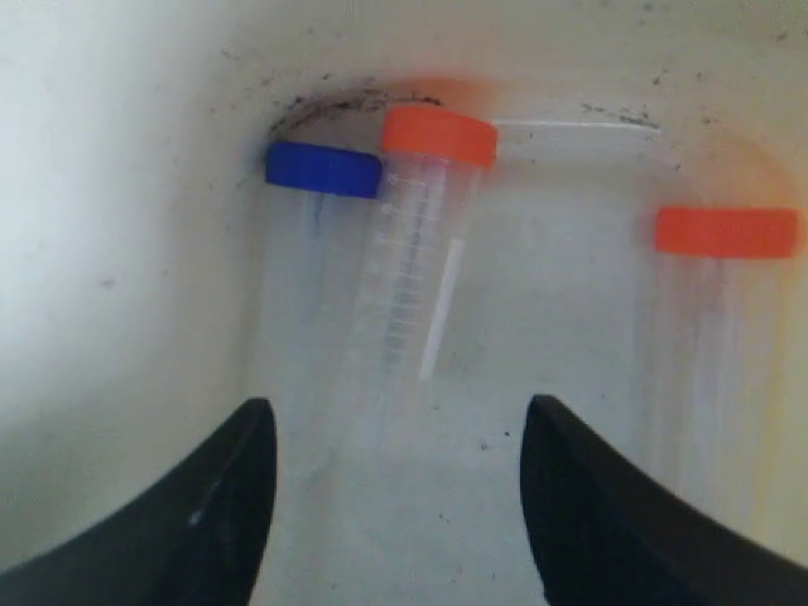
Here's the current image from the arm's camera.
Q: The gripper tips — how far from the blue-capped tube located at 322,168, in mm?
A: 92mm
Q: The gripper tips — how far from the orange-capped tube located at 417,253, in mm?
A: 92mm
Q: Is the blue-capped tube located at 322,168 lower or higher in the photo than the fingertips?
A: higher
